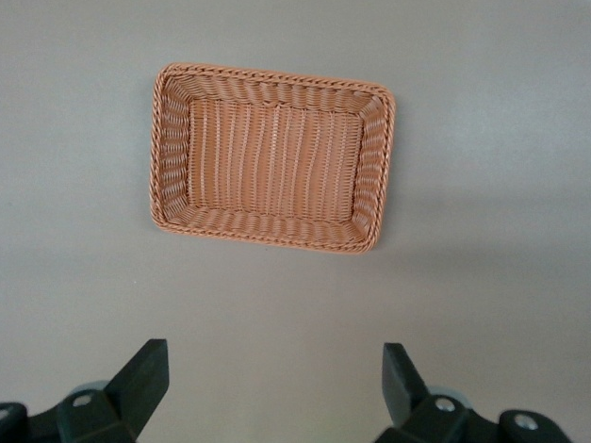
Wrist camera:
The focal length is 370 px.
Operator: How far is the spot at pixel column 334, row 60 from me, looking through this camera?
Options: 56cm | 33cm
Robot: 56cm
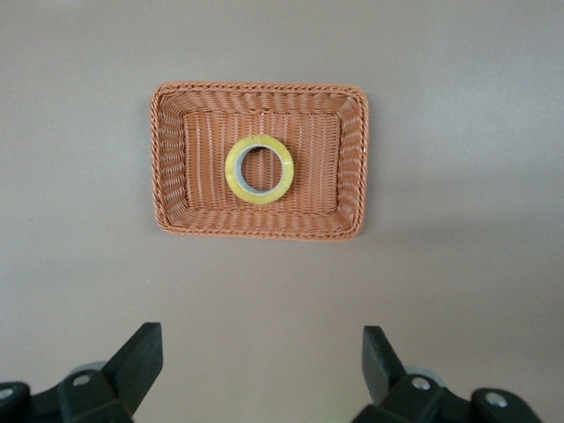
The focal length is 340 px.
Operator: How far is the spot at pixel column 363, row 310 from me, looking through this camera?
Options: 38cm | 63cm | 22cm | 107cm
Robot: 63cm
